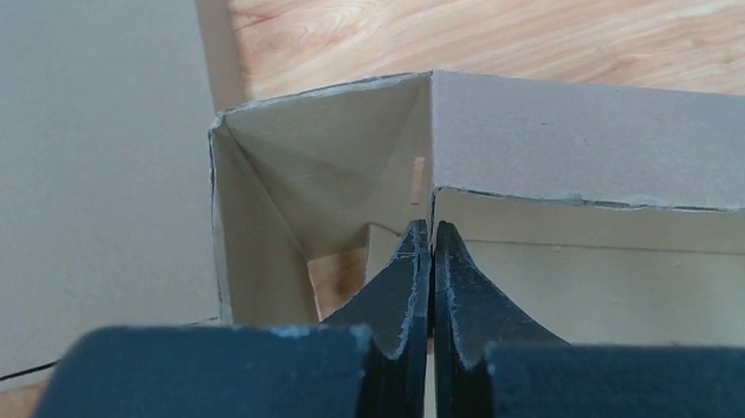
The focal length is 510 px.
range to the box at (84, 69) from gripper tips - 23cm
